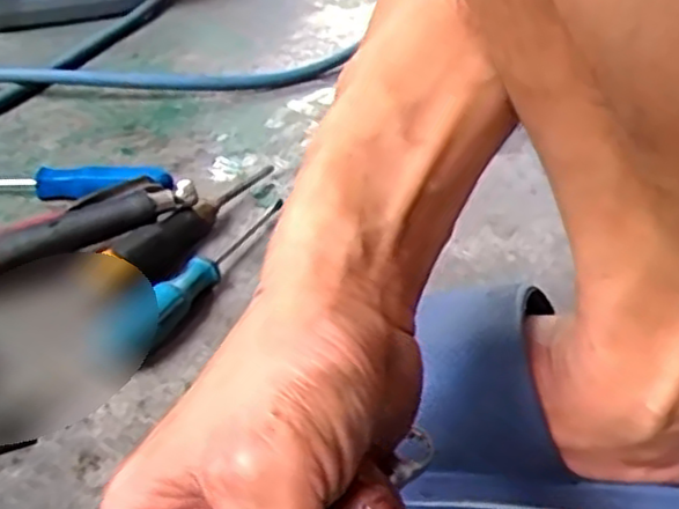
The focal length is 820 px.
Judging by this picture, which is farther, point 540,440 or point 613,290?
point 540,440

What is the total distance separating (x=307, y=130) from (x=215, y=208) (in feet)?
0.613

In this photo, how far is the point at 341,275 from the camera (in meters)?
0.238

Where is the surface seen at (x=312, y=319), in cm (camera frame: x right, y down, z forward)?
(-0.7, 1.8, 22.2)

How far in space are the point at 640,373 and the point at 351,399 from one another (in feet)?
0.541

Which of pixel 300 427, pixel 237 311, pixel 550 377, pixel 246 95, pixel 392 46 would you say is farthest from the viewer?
pixel 246 95

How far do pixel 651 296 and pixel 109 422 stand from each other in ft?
0.894

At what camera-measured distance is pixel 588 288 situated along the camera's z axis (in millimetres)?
323

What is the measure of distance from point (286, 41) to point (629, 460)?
694 millimetres

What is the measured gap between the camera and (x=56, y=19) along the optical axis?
91.9 cm

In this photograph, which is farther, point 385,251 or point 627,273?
point 627,273

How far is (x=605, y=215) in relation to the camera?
0.297 metres

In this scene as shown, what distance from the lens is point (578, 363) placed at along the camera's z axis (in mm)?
344

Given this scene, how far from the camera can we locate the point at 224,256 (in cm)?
54.7

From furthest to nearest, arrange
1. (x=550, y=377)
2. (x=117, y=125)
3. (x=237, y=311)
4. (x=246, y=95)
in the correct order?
(x=246, y=95) > (x=117, y=125) > (x=237, y=311) > (x=550, y=377)

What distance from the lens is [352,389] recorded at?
0.690ft

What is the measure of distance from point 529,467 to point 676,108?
0.658 feet

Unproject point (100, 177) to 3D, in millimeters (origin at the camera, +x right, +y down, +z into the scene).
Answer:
(-173, -56, 588)

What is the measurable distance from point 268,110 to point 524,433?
0.486m

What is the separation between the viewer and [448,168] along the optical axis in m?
0.284

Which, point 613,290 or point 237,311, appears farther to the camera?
point 237,311

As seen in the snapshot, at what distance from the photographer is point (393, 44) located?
292 mm

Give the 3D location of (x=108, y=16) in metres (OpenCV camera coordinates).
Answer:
(-0.264, -0.271, 0.926)
